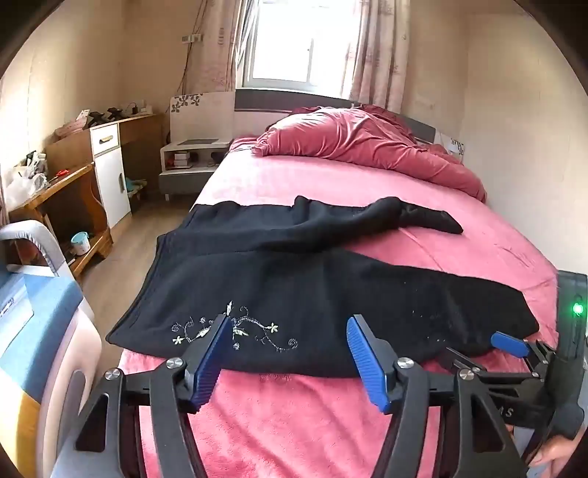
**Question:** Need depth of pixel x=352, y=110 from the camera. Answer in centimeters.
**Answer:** Approx. 115.5 cm

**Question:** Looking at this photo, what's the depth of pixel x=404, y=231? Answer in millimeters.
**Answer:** Approx. 478 mm

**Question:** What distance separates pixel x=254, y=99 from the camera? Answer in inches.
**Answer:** Approx. 54.7 in

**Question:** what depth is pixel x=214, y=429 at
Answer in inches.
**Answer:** Approx. 6.1 in

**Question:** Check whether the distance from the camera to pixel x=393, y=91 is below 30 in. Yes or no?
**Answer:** No

